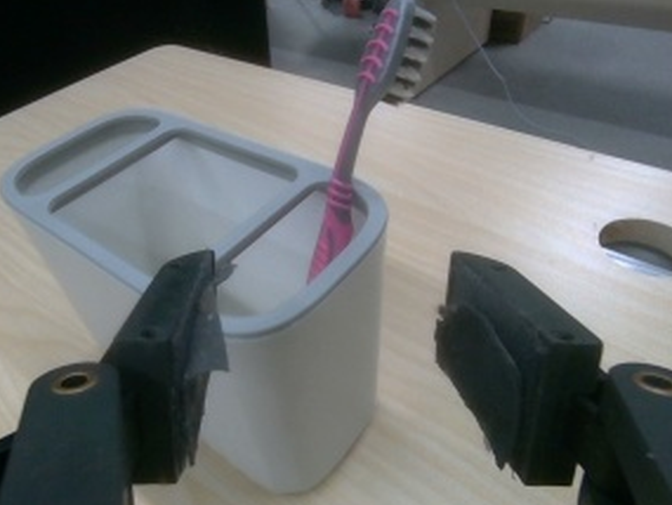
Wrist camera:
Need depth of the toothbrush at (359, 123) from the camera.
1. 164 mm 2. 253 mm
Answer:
1.
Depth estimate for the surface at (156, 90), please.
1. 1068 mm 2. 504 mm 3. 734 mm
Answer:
2.
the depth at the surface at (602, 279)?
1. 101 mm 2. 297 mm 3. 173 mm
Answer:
2.
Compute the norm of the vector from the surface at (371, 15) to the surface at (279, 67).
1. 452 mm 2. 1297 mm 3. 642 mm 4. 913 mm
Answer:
3.
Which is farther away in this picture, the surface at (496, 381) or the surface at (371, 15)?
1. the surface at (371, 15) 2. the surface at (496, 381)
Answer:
1.
